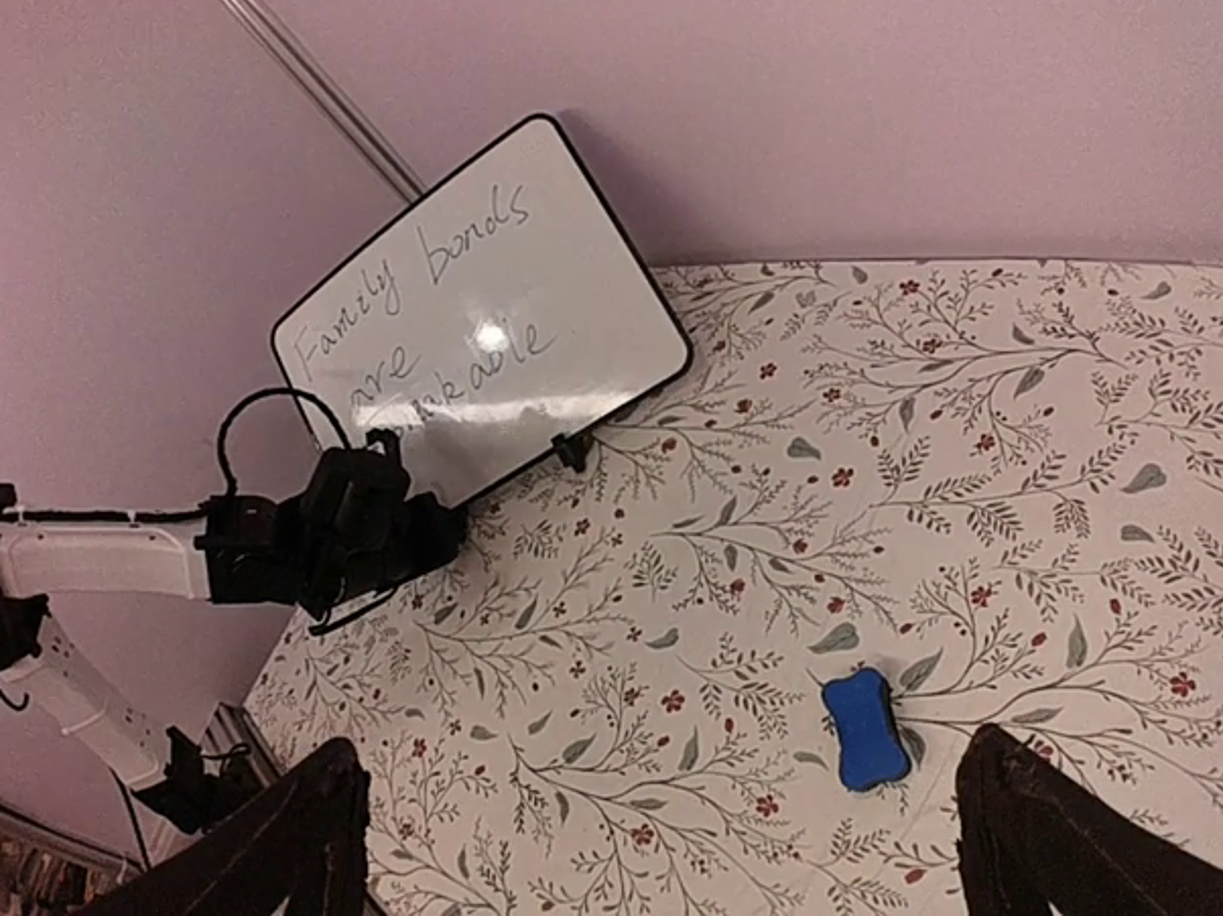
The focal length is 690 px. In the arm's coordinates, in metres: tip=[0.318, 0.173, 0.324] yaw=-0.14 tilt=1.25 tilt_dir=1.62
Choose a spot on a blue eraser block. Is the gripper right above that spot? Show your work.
Blue eraser block: pixel (874, 758)
Spot straight below the gripper: (960, 873)
Error right in the picture ≈ -0.034 m
Error up in the picture ≈ 0.074 m
Picture right, in the arm's axes = (cos(yaw), sin(yaw)) = (cos(-0.14), sin(-0.14)) = (0.990, -0.140)
Picture up, in the arm's axes = (-sin(yaw), cos(yaw)) = (0.140, 0.990)
Move = error right * picture right + error up * picture up = -0.034 * (0.990, -0.140) + 0.074 * (0.140, 0.990) = (-0.023, 0.078) m
New position = tip + move = (0.318, 0.173) + (-0.023, 0.078) = (0.295, 0.251) m
Length of the move = sqrt((-0.023)^2 + 0.078^2) = 0.081 m
Lined up (within 0.02 m)? 0.081 >= 0.02, so no
